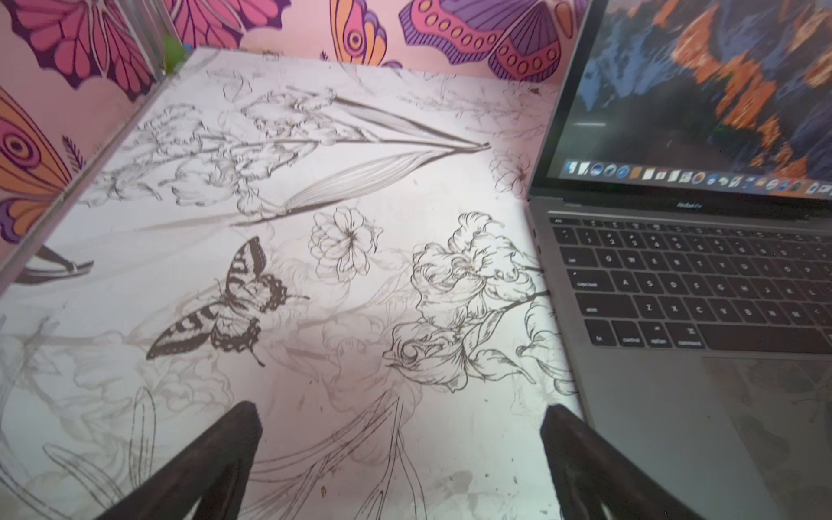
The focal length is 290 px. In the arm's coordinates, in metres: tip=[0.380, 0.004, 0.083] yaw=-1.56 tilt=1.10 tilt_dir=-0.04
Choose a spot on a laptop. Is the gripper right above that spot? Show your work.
Laptop: pixel (680, 193)
Going straight down, the gripper lands at: (390, 444)
Error right in the picture ≈ 0.250 m
Error up in the picture ≈ 0.175 m
Picture right, in the arm's axes = (cos(yaw), sin(yaw)) = (cos(-1.56), sin(-1.56)) = (0.011, -1.000)
Picture up, in the arm's axes = (-sin(yaw), cos(yaw)) = (1.000, 0.011)
Move = error right × picture right + error up × picture up = 0.250 × (0.011, -1.000) + 0.175 × (1.000, 0.011) = (0.178, -0.248) m
Target = tip + move = (0.380, 0.004) + (0.178, -0.248) = (0.558, -0.244) m
Distance to move = √(0.178² + (-0.248)²) = 0.305 m
Lined up (within 0.02 m)? 0.305 ≥ 0.02, so no
